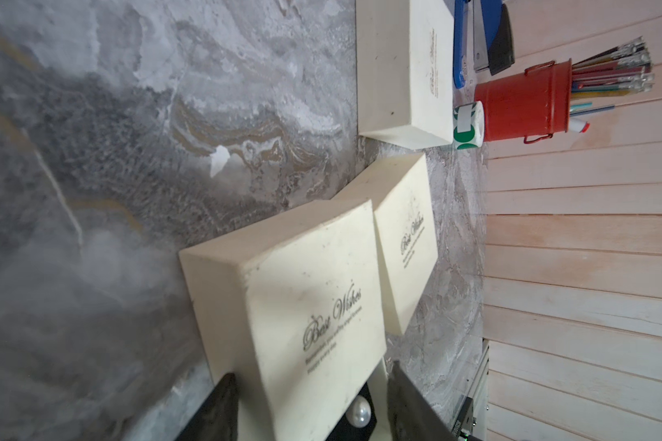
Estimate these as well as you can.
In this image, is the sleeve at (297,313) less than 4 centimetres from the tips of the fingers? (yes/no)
yes

